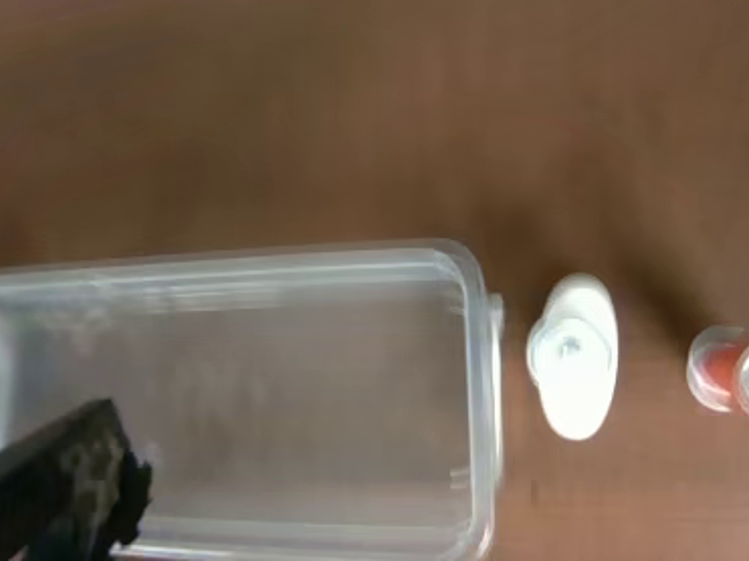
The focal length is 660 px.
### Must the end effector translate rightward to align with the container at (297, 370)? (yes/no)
no

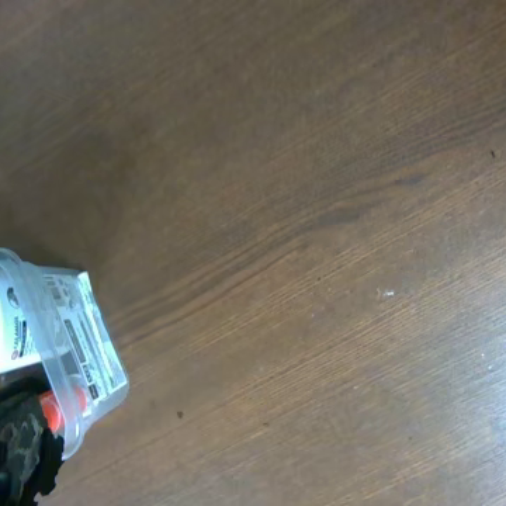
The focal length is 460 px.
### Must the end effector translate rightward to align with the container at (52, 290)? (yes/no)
no

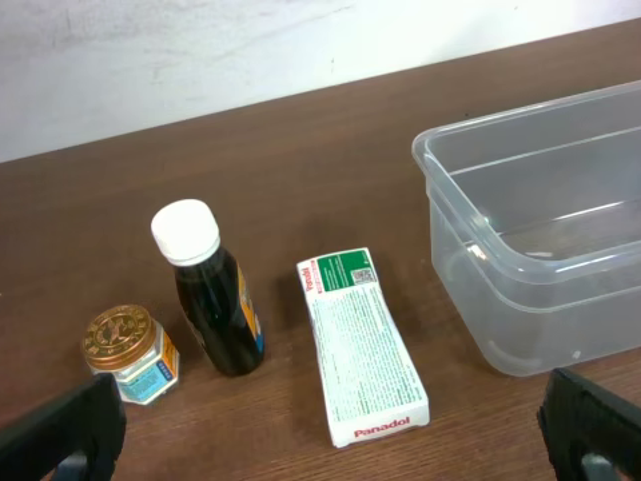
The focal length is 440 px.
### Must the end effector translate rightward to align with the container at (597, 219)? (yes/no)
yes

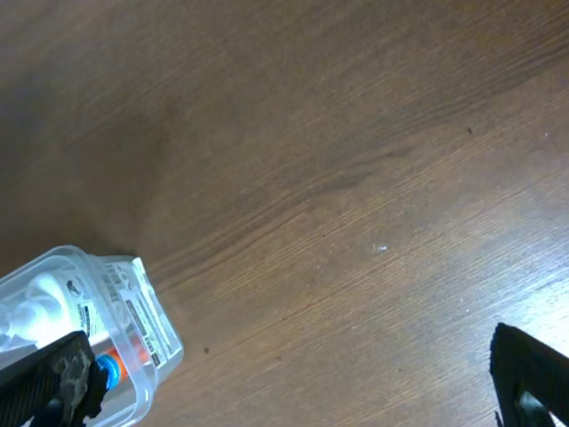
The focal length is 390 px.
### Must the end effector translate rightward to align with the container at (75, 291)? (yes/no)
no

